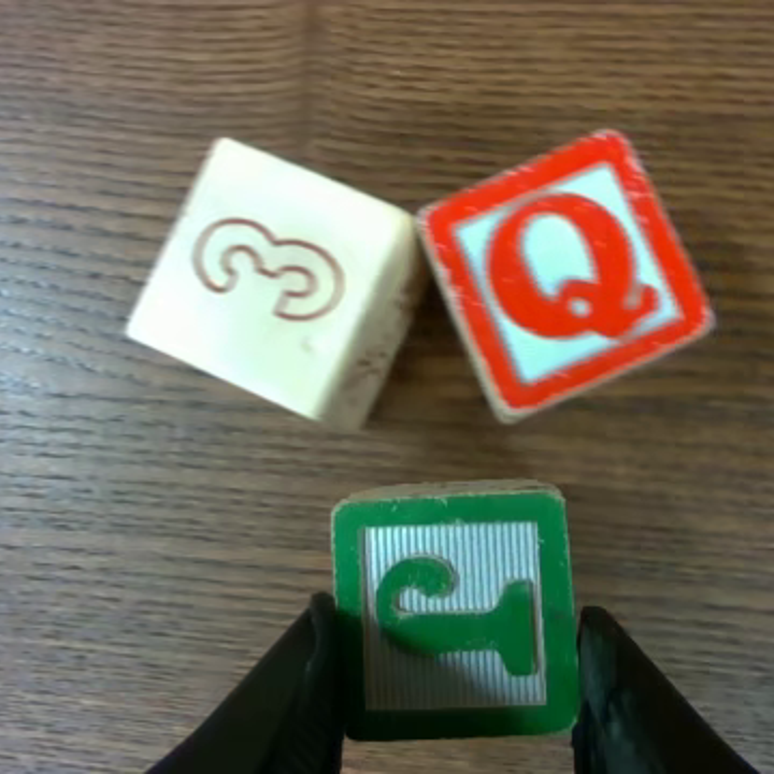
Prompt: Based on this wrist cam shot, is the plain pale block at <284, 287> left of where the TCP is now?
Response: yes

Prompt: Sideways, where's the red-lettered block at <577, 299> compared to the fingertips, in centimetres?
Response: right 1.5 centimetres

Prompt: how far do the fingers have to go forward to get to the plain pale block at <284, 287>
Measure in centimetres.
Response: 1.6 centimetres

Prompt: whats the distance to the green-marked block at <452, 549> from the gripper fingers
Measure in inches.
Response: 0.6 inches

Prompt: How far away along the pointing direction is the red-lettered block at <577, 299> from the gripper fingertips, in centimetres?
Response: 1.4 centimetres

